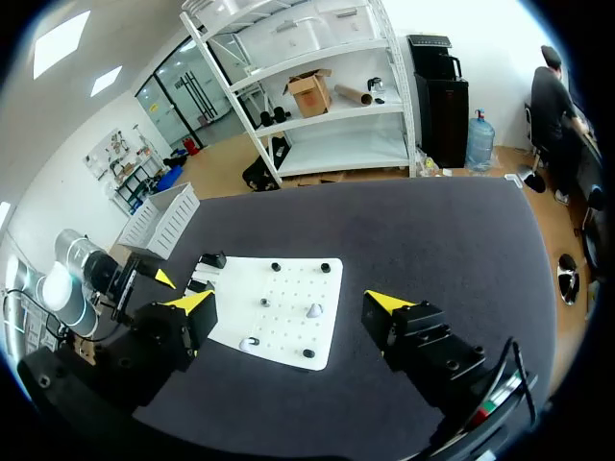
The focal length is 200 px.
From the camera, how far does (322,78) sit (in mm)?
1063

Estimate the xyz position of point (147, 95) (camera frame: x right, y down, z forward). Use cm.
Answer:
(-328.2, -285.9, 291.2)

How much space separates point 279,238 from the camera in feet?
1.208

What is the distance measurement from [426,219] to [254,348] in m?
0.323

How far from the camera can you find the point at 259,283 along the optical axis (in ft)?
1.024

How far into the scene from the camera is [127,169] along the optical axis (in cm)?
292.3

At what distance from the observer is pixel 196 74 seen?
8.671 feet

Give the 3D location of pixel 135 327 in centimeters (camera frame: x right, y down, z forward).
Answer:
(-5.7, 3.7, 4.8)

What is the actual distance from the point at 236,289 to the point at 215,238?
168 millimetres

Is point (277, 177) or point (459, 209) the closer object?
point (459, 209)

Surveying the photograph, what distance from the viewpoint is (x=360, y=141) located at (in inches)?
62.09

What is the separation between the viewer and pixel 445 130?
3.295ft

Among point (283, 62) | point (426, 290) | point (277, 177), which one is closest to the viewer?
point (426, 290)

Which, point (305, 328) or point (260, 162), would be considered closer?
point (305, 328)

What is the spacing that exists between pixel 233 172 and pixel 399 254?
2.530 metres

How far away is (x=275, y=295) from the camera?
0.945ft

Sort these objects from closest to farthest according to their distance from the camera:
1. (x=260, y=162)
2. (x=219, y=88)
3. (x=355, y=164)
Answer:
(x=355, y=164)
(x=260, y=162)
(x=219, y=88)

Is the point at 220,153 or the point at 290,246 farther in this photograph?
the point at 220,153

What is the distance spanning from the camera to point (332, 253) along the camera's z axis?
30.6 cm

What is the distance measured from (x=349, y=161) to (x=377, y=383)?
58.51 inches

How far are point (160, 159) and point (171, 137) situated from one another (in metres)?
0.596

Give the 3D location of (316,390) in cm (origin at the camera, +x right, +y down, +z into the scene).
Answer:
(2.5, 20.0, 18.2)

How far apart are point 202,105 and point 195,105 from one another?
0.173 m
